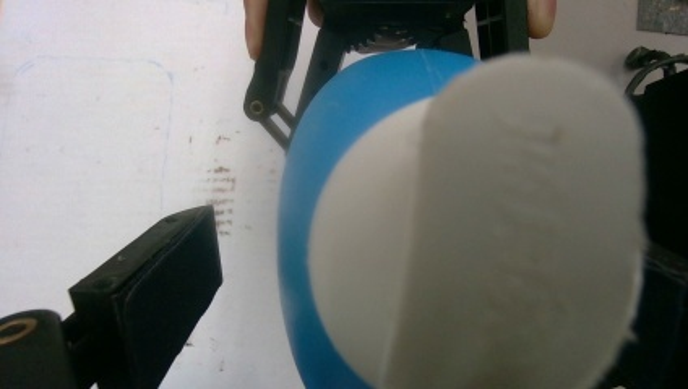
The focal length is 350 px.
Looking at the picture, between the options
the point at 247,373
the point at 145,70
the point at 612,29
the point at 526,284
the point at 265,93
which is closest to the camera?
the point at 526,284

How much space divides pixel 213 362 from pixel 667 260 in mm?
381

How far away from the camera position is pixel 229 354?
354 mm

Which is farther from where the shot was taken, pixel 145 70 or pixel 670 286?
pixel 145 70

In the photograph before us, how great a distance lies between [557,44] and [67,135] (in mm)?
1313

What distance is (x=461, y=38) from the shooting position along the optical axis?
5.20 inches

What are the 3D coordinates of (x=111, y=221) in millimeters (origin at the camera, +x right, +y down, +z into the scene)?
(-246, 28, 368)

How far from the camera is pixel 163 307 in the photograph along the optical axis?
0.070m

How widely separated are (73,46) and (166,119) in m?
0.136

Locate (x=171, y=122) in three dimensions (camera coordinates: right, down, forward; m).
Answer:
(-0.186, -0.078, 0.378)

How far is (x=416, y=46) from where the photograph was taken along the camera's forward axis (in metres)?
0.137

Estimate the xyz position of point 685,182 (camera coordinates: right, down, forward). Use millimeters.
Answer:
(353, -13, 362)

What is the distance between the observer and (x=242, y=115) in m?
0.378

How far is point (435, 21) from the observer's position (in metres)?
0.123

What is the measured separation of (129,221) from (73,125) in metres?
0.123

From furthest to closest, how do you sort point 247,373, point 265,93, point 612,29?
point 612,29, point 247,373, point 265,93

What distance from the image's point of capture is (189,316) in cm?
8.1

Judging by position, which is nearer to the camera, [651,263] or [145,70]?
[651,263]

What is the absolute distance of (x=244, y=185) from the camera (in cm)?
37.1

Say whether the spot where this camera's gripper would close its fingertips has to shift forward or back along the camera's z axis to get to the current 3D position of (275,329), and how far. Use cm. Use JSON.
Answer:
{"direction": "forward", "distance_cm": 24.3}

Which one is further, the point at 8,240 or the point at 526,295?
the point at 8,240

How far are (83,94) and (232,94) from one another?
0.165m

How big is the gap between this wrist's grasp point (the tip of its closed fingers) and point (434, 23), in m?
0.073

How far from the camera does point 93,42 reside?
1.270ft

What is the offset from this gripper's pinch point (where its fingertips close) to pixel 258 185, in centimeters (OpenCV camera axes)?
(-9.9, -1.7, 25.7)

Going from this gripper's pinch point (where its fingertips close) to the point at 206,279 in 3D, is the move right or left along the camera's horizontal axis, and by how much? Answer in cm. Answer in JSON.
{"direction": "left", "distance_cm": 4.4}

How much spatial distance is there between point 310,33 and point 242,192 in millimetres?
188
